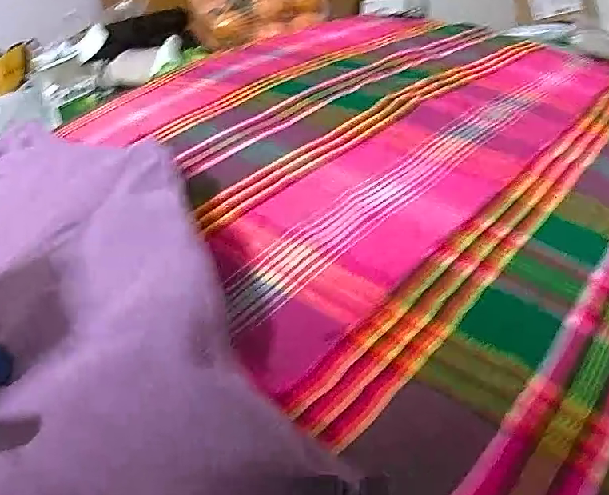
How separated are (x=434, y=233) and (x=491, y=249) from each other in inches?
1.11

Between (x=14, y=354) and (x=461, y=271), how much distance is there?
0.204 metres

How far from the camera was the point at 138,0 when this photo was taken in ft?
3.554

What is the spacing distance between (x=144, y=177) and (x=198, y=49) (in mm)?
816

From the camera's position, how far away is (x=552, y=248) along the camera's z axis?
215 millimetres

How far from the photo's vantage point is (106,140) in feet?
1.314

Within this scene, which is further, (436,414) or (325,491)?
(436,414)

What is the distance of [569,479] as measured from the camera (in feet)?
0.409

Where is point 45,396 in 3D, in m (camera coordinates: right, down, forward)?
(-0.103, 0.052, 0.166)

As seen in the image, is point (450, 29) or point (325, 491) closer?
point (325, 491)

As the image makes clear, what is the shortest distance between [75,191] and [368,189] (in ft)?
0.593

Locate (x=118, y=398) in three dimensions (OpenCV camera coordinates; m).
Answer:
(-0.065, 0.049, 0.154)

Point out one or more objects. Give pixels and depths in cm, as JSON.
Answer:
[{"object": "plaid cloth", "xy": [598, 279], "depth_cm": 19.5}, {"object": "garment", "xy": [78, 359], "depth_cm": 17.6}]

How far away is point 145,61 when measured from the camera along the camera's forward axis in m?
0.951

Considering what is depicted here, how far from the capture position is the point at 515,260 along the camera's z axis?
0.210 meters

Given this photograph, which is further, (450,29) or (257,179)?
(450,29)

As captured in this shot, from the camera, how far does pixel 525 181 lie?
0.264m

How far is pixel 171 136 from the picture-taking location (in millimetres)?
375
